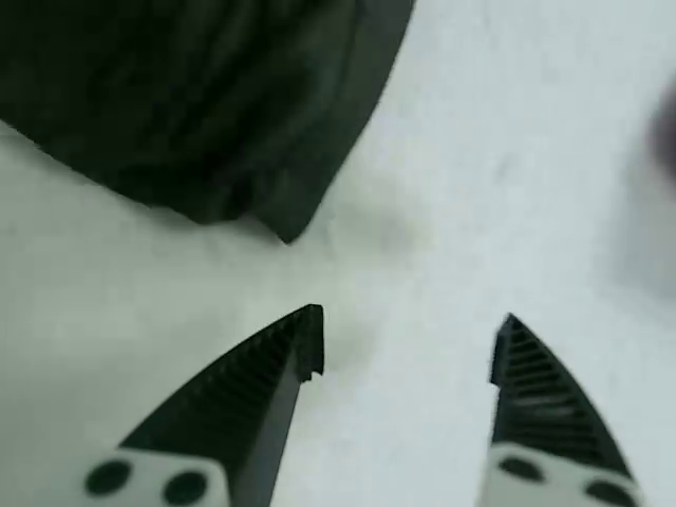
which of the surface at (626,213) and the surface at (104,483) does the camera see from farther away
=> surface at (626,213)
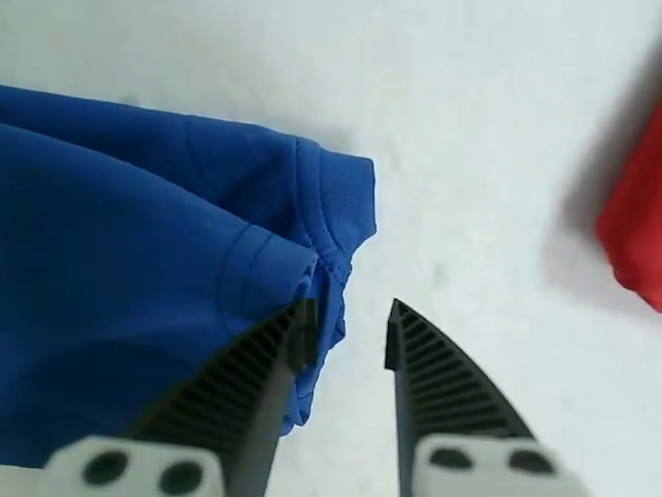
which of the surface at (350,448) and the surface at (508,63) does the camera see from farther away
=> surface at (350,448)
